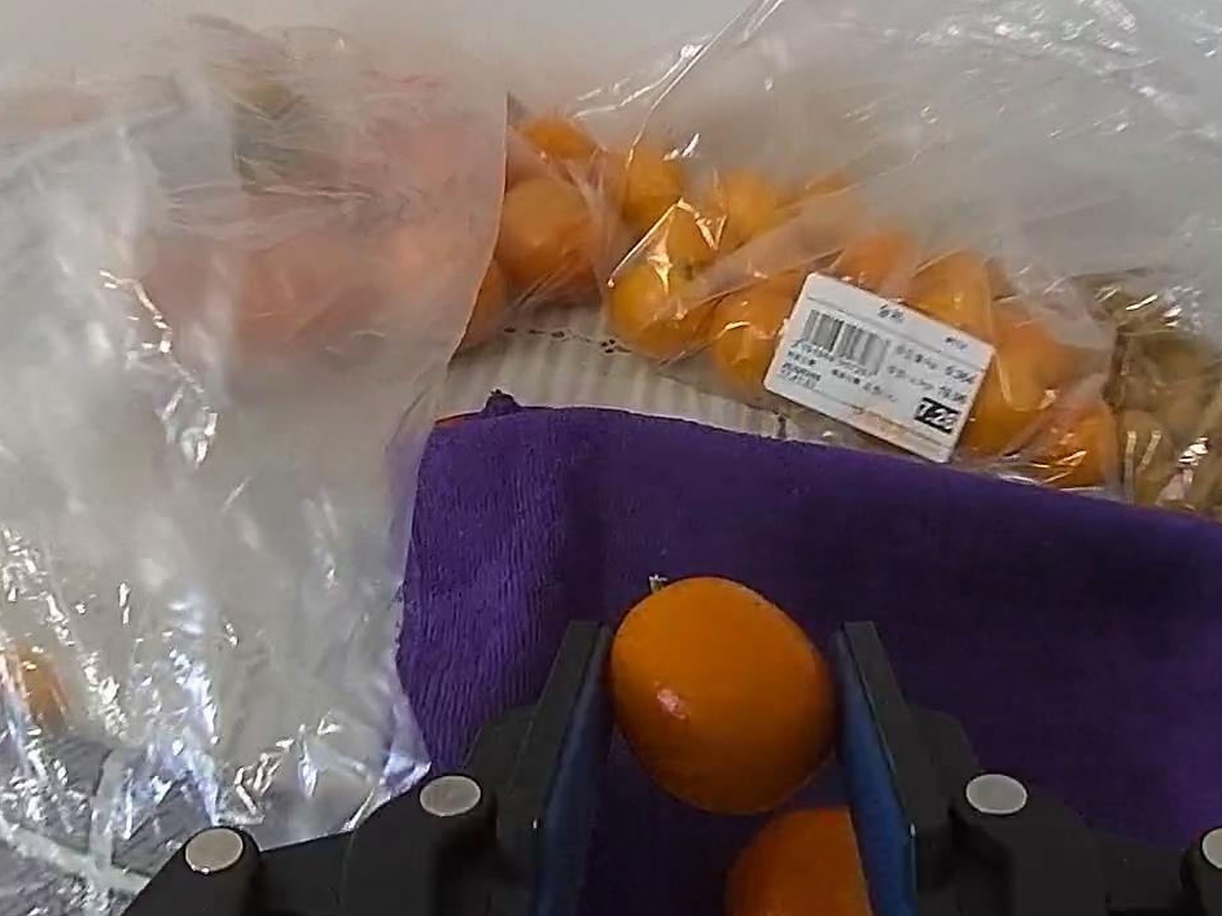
**Imagine someone sliding the purple towel at pixel (1174, 674) over to the orange fruit at pixel (721, 697). Right or left, in the image?
[1] right [2] left**
2

**To reach the orange fruit at pixel (721, 697), which is stationary, would the purple towel at pixel (1174, 674) move closer to the camera or farther from the camera?
[1] closer [2] farther**
1

**Estimate the width of the orange fruit at pixel (721, 697): is it below 4 cm?
[1] Yes [2] No**
1

